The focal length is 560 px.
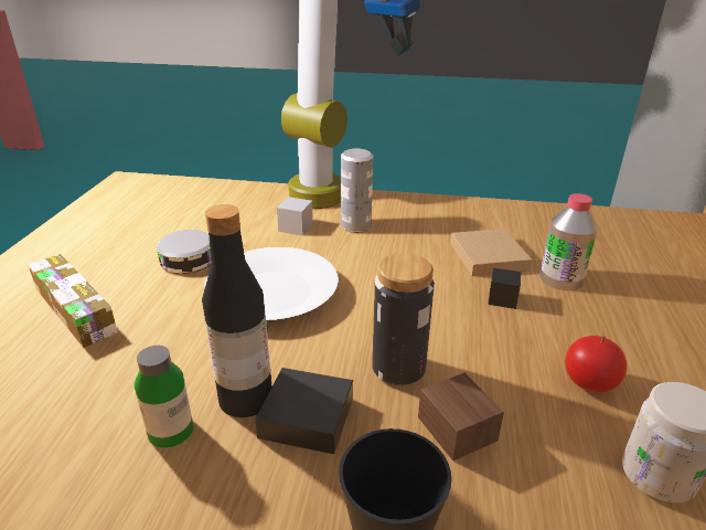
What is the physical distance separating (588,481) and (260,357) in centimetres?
34.1

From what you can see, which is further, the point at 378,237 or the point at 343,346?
the point at 378,237

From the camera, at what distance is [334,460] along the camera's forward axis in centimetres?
55.3

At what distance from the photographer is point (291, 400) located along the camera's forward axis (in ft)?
1.91

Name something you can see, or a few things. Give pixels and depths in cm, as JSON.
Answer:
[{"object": "block", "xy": [295, 215], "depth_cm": 93.2}, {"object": "box", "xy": [490, 252], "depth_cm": 86.2}, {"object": "can", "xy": [184, 251], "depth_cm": 83.2}]

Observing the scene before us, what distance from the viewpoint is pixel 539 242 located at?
0.93 meters

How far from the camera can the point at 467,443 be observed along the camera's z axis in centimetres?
54.9

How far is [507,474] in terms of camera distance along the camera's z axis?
0.54 m

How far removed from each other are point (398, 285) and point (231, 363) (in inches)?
7.34

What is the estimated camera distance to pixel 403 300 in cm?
57.5

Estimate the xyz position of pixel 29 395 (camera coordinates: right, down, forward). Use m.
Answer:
(-0.363, 0.146, 0.626)

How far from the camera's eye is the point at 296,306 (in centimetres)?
76.7

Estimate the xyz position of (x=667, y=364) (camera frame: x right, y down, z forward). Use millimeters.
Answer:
(381, 121, 676)

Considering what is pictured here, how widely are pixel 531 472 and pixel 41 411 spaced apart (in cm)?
51.7

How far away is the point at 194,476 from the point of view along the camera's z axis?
536mm

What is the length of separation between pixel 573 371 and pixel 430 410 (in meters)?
0.18

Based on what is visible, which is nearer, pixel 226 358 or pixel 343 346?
pixel 226 358

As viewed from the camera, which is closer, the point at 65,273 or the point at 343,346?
the point at 343,346
